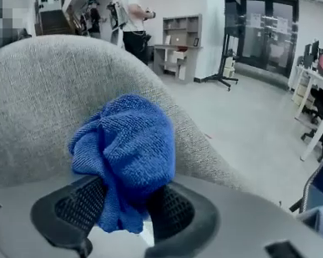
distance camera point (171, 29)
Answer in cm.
231.5 centimeters or so.
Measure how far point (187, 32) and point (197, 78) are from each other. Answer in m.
Estimated: 0.943 meters.
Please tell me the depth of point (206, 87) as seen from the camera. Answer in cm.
About 245.3 centimeters.
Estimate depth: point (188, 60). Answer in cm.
Roughly 223.3 centimeters from the viewpoint.
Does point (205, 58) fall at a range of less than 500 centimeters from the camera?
yes
